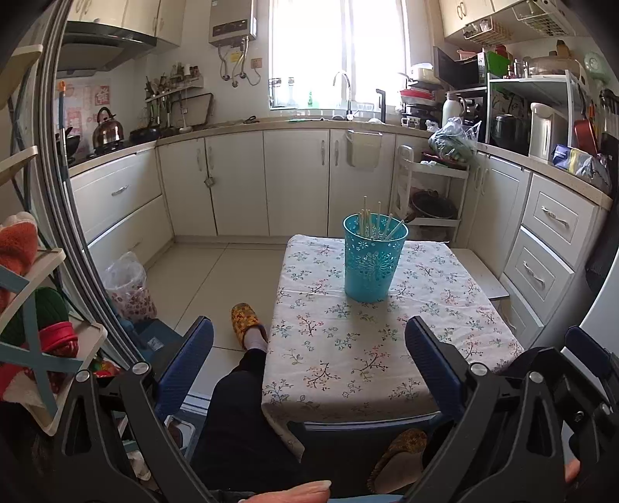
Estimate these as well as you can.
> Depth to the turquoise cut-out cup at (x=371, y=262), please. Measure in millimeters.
Along the camera's viewing axis, the turquoise cut-out cup at (x=371, y=262) is 434 mm out.
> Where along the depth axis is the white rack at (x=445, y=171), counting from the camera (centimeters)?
The camera sees the white rack at (x=445, y=171) at a depth of 97.7 cm.
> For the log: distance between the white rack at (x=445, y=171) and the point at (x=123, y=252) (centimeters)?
Straight-line distance, the white rack at (x=445, y=171) to the point at (x=123, y=252): 173.6 cm.
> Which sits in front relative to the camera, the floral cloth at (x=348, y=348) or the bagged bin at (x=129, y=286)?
Of the floral cloth at (x=348, y=348) and the bagged bin at (x=129, y=286), the lower depth value goes to the floral cloth.
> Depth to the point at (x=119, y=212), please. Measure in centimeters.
From the lens, the point at (x=119, y=212) is about 98.8 cm away.
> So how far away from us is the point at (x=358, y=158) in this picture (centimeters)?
The distance from the camera to the point at (x=358, y=158) is 114.2 cm.
